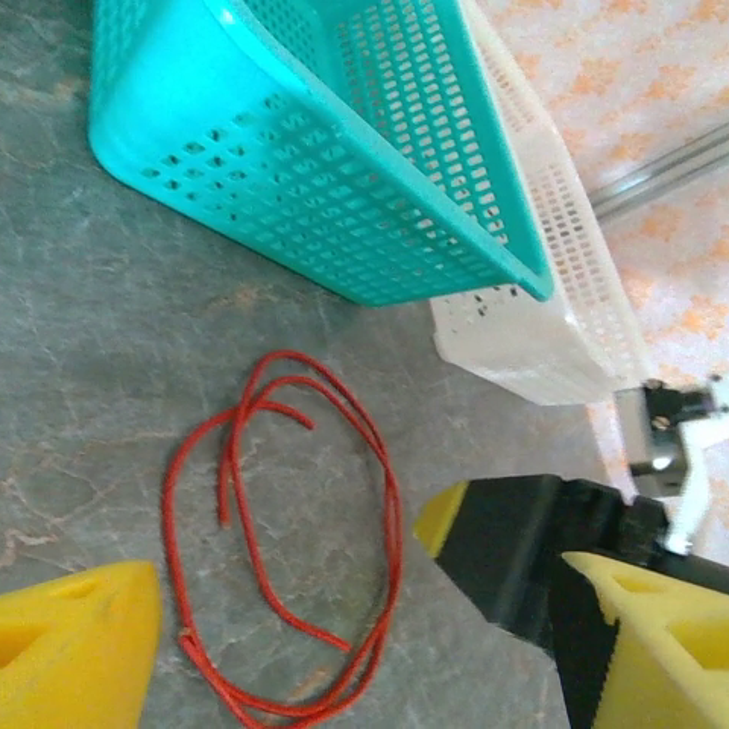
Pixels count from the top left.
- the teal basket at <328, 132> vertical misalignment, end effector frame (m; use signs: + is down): -0.055
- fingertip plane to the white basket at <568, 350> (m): 0.272
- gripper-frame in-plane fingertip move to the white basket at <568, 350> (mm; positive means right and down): (+133, +81)
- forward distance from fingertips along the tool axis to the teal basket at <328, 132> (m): 0.144
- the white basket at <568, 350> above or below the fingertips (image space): above
